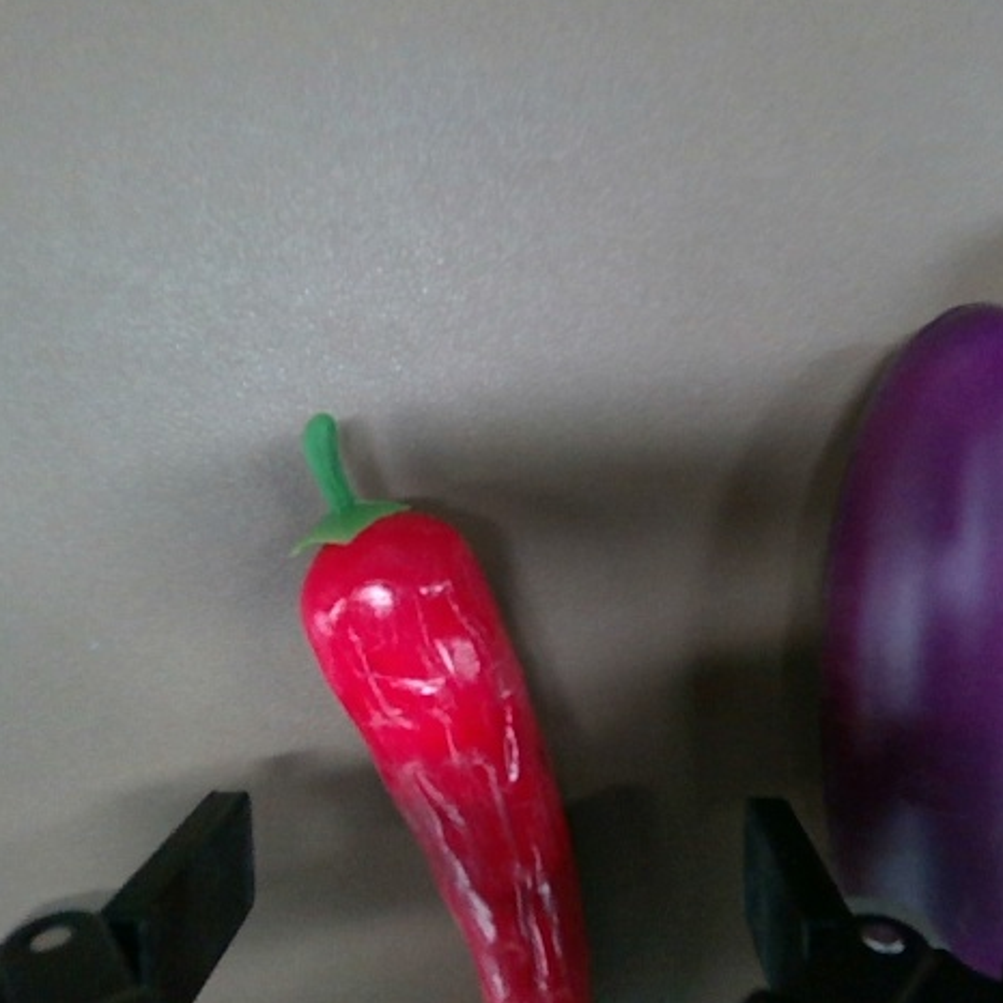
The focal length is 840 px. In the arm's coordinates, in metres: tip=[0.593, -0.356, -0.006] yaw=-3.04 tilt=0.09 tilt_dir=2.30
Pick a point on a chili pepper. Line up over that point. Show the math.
Chili pepper: pixel (444, 750)
Where the gripper would land: (501, 813)
Gap right in the picture ≈ -0.009 m
Gap up in the picture ≈ 0.024 m
Picture right, in the arm's axes = (cos(yaw), sin(yaw)) = (cos(-3.04), sin(-3.04)) = (-0.995, -0.101)
Picture up, in the arm's axes = (-sin(yaw), cos(yaw)) = (0.101, -0.995)
Move = gap right × picture right + gap up × picture up = -0.009 × (-0.995, -0.101) + 0.024 × (0.101, -0.995) = (0.011, -0.023) m
New position = tip + move = (0.593, -0.356) + (0.011, -0.023) = (0.604, -0.379) m
Distance to move = √(0.011² + (-0.023)²) = 0.025 m
Lined up to begin with (within 0.02 m)? 0.025 ≥ 0.02, so no
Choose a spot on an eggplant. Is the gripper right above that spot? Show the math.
Eggplant: pixel (945, 620)
Where the gripper would land: (501, 813)
Gap right in the picture ≈ 0.072 m
Gap up in the picture ≈ 0.046 m
Picture right, in the arm's axes = (cos(yaw), sin(yaw)) = (cos(-3.04), sin(-3.04)) = (-0.995, -0.101)
Picture up, in the arm's axes = (-sin(yaw), cos(yaw)) = (0.101, -0.995)
Move = gap right × picture right + gap up × picture up = 0.072 × (-0.995, -0.101) + 0.046 × (0.101, -0.995) = (-0.067, -0.053) m
New position = tip + move = (0.593, -0.356) + (-0.067, -0.053) = (0.526, -0.409) m
Distance to move = √((-0.067)² + (-0.053)²) = 0.085 m
Lined up (within 0.02 m)? 0.085 ≥ 0.02, so no
